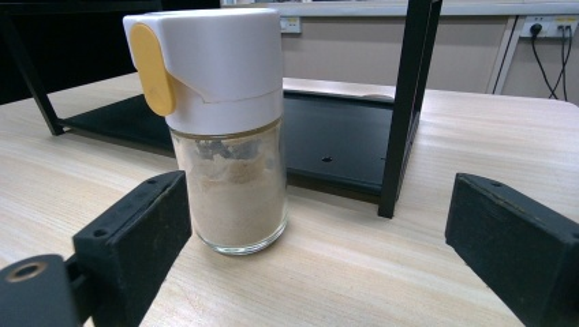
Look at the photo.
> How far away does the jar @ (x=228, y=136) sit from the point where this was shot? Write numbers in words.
Thirteen centimetres.
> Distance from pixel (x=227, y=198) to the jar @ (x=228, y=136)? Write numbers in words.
Four centimetres.
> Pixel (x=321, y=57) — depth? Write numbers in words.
One hundred sixty-three centimetres.
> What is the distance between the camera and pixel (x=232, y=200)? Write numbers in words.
Sixteen centimetres.
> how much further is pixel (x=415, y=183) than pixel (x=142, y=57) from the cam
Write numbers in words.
Fifteen centimetres.
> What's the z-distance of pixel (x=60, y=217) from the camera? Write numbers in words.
Twenty-two centimetres.
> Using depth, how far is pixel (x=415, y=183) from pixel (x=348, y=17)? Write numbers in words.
One hundred forty-three centimetres.
